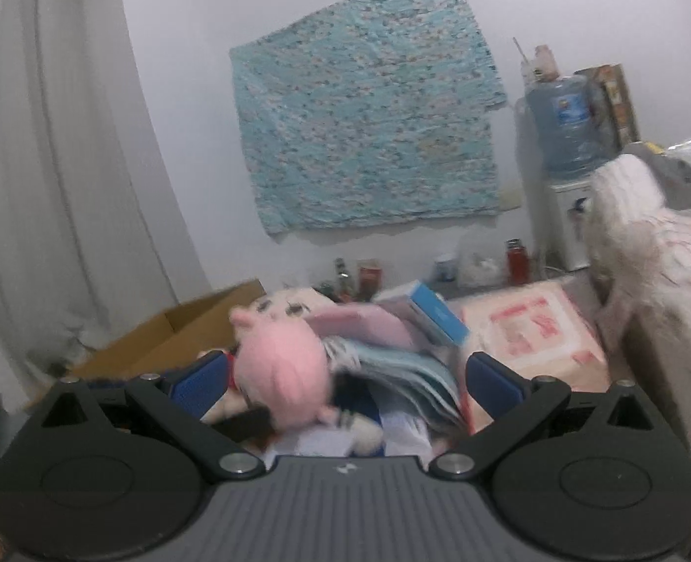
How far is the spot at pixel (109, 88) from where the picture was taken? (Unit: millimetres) 1405
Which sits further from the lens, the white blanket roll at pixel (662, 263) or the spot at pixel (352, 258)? spot at pixel (352, 258)
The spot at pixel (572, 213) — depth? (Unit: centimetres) 129.2
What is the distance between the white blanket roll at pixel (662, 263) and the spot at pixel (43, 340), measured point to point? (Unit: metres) 2.096
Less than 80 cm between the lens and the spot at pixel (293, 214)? No.
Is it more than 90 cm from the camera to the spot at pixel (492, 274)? Yes.
